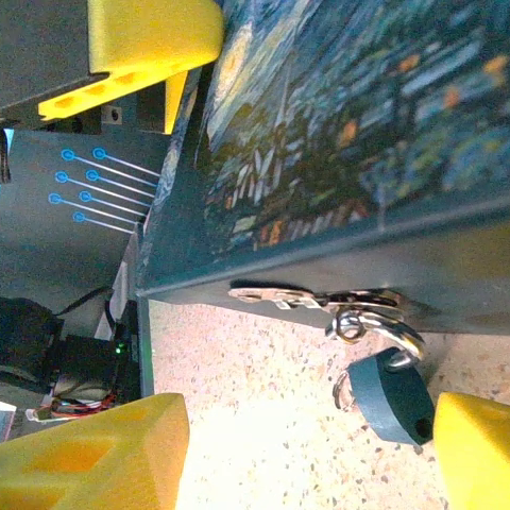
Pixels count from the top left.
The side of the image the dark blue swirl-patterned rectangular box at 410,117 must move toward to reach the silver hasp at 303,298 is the left.
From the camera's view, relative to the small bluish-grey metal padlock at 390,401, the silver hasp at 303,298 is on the left.
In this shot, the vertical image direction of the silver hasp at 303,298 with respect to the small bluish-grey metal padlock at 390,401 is up.
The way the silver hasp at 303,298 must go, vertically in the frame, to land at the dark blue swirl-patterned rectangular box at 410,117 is up.
